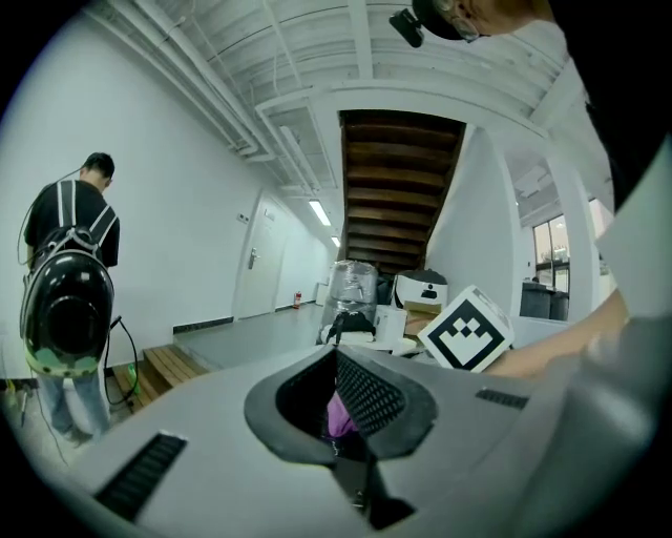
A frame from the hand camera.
The spot at pixel 475,184 is how far from the camera (centimeters)? Roughly is fine. Write numbers in words.
Answer: one hundred fifteen centimetres
The spot at pixel 315,197 is how far from the camera (centimeters)? Roughly is fine. Write numbers in words.
Answer: two hundred seventy-six centimetres
The spot at pixel 269,186 is how far from the camera (centimeters)? Roughly is fine. Write numbers in words.
Answer: two hundred thirty-six centimetres
The spot at pixel 216,181 is how far from the camera (centimeters)? Roughly is fine. Write numbers in words.
Answer: one hundred forty-four centimetres
The spot at pixel 281,216 is how far from the camera (centimeters)? Roughly is fine. Write numbers in words.
Answer: two hundred ninety centimetres
